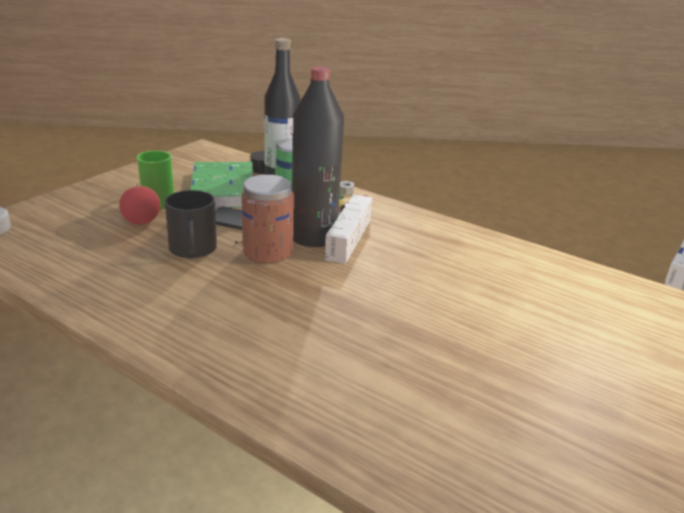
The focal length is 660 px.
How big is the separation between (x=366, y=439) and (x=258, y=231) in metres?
0.44

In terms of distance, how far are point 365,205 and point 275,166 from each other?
10.56 inches

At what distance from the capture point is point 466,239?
4.103 feet

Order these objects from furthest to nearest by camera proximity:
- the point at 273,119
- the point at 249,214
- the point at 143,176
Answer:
the point at 273,119 > the point at 143,176 > the point at 249,214

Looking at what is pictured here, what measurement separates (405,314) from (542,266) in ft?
1.01

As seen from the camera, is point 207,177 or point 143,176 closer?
point 143,176

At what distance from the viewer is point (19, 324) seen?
2.45 metres

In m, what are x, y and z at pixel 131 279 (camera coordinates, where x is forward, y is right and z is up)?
(1.064, -0.345, -0.038)

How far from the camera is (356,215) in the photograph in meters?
1.20

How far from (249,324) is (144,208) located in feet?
1.22

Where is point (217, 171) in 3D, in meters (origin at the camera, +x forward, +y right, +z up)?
(1.414, -0.270, 0.184)

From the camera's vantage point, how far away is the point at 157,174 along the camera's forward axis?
4.134 ft

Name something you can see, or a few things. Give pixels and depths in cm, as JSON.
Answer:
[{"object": "box", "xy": [348, 229], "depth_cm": 115.1}, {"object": "bottle", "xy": [317, 161], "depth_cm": 111.1}, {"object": "mug", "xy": [190, 224], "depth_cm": 107.7}]

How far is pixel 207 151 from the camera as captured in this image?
1.59 meters

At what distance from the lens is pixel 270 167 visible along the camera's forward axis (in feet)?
4.64

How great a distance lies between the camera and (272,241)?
1.11 meters

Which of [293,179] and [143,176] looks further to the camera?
[143,176]

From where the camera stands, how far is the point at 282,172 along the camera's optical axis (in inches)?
52.80
